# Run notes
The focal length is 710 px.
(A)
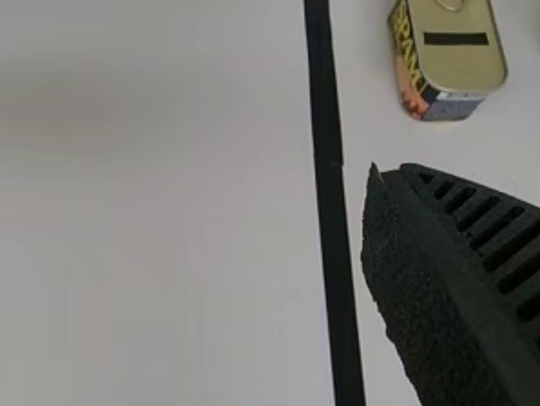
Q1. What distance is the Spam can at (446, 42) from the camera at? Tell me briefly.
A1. Maybe 18.7 inches.

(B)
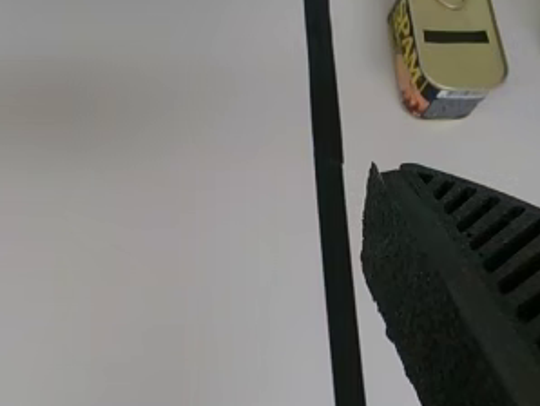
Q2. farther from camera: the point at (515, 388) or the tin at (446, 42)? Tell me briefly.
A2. It's the tin at (446, 42).

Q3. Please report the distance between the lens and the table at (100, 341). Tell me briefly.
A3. Approximately 16.7 inches.

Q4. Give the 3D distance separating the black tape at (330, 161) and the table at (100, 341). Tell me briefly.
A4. My estimate is 7.5 inches.

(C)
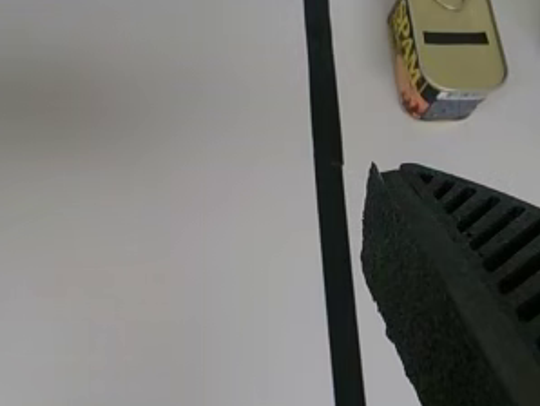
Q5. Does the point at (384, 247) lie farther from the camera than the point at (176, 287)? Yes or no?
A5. No

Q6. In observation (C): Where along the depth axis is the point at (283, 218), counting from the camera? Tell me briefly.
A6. It's roughly 18.4 inches from the lens.

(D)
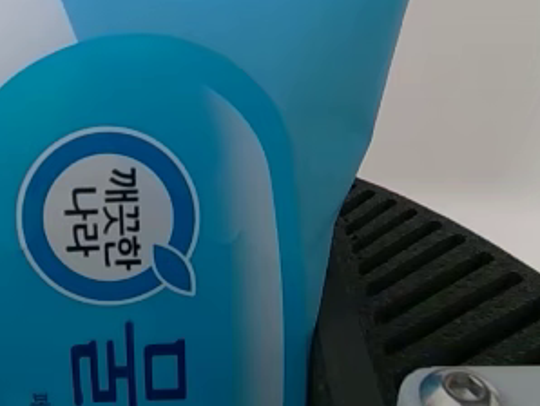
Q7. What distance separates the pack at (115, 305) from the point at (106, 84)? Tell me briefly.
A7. Around 1.0 inches.

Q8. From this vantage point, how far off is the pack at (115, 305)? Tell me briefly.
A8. Depth: 3.1 inches.

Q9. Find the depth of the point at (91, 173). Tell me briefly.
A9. Estimated at 3.0 inches.

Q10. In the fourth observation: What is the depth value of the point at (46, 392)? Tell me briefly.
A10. It's 3.2 inches away.

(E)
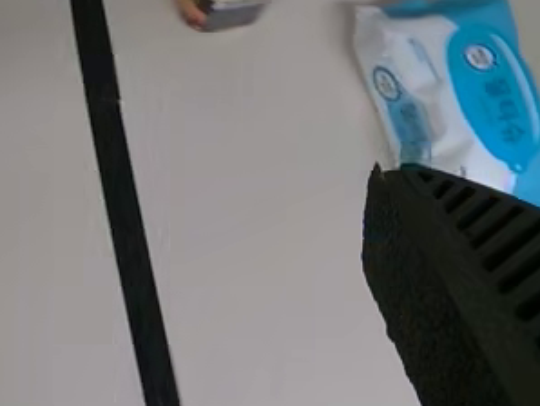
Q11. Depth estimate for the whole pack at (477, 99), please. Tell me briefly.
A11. Estimated at 15.2 inches.

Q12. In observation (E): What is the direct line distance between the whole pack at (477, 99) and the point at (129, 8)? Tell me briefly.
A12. roughly 7.9 inches

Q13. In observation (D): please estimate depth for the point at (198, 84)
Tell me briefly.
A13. The depth is 2.9 inches.

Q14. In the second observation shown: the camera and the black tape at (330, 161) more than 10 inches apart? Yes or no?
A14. Yes

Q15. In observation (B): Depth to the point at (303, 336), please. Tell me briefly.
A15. Maybe 17.4 inches.

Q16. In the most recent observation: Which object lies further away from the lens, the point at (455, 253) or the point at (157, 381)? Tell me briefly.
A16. The point at (157, 381).

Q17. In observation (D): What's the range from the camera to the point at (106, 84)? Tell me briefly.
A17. It's about 2.9 inches away.

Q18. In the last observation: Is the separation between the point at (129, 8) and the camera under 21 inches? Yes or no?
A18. Yes

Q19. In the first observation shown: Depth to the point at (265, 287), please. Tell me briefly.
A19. Approximately 17.7 inches.

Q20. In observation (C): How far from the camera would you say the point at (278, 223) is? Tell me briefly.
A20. 18.3 inches or so.

